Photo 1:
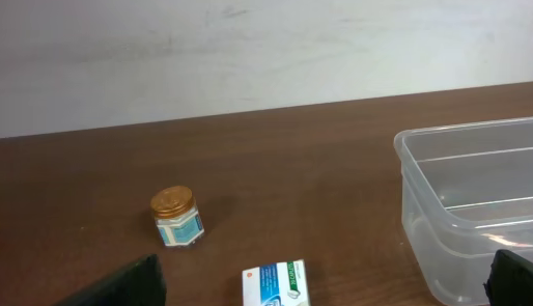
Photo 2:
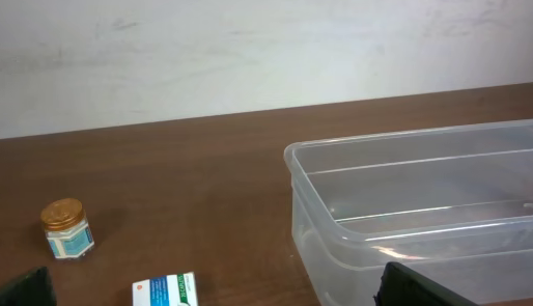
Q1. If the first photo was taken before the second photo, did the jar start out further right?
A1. yes

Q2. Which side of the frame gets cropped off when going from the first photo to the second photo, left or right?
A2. left

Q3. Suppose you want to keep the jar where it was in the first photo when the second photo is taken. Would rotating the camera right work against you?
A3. yes

